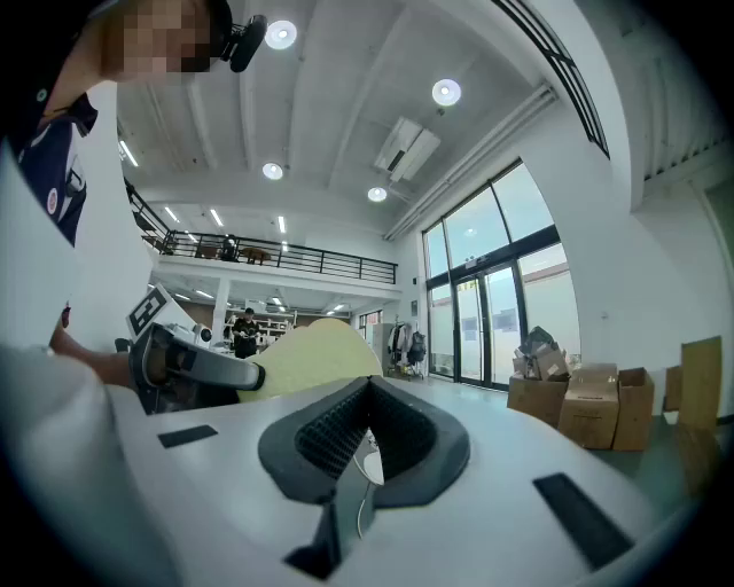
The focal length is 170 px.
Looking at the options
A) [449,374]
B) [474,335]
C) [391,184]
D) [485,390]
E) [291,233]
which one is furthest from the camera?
[291,233]

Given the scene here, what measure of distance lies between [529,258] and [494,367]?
217.0cm

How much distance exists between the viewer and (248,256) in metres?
4.71

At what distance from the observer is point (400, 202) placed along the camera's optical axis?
5.70m

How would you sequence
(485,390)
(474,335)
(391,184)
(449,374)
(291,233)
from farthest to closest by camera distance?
1. (291,233)
2. (391,184)
3. (449,374)
4. (474,335)
5. (485,390)

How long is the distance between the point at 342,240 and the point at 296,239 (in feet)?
9.07

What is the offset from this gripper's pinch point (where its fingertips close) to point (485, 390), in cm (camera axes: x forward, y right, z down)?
(267.8, 232.8, 188.6)

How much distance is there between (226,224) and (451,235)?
8835 mm

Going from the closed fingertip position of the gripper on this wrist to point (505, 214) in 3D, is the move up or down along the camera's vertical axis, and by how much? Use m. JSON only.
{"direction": "up", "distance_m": 1.677}

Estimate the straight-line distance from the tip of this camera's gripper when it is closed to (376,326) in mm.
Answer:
6035

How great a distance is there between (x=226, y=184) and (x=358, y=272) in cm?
574.0

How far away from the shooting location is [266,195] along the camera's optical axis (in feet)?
16.44

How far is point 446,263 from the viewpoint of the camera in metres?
4.43

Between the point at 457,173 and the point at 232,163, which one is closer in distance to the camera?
the point at 457,173

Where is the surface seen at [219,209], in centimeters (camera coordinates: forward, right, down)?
(513.4, -580.7, -326.2)

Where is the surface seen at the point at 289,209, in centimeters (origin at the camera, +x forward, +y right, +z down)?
(526.9, -268.5, -284.4)

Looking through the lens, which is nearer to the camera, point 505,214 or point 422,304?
point 505,214

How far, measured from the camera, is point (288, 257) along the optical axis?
4.93 m

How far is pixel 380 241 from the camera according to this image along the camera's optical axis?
6295 mm

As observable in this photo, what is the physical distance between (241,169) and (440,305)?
7875mm

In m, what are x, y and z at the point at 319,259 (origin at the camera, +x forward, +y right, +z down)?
(5.272, -1.541, -1.038)

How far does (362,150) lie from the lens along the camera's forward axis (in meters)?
4.18

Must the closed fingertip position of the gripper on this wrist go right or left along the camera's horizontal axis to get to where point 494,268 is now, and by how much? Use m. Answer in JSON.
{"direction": "right", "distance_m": 2.617}

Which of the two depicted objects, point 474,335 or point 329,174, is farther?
point 329,174

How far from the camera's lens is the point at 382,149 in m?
3.46

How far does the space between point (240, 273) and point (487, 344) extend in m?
6.22

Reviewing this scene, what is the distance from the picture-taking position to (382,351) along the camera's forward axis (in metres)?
5.50
